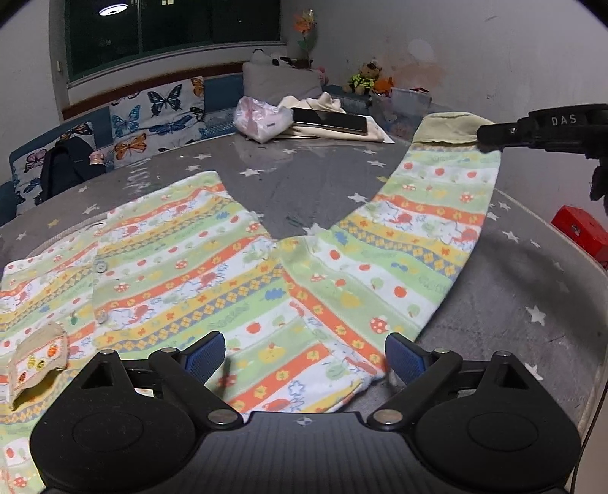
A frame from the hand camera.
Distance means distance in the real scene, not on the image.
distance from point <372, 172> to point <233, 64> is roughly 82in
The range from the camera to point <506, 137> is 6in.
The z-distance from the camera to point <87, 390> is 2in.
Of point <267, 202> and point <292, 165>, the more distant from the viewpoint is point <292, 165>.
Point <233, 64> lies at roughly 69in from the camera.
